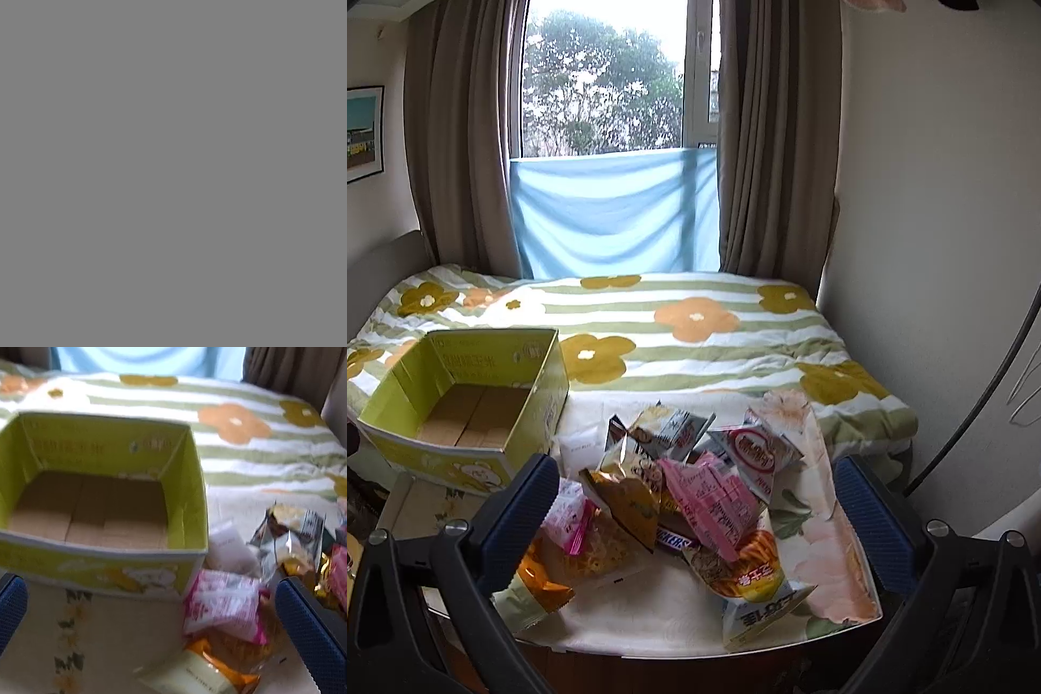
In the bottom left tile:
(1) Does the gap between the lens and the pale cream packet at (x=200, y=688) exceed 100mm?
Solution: Yes.
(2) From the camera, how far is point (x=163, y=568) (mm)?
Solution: 315mm, roughly.
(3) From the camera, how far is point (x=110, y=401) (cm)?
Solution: It's 108.0cm away.
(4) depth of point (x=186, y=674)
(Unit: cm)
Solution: I'd estimate 28.4cm.
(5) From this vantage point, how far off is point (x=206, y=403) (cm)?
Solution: Roughly 114.7cm.
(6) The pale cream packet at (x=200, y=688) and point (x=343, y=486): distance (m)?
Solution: I get 0.814m.
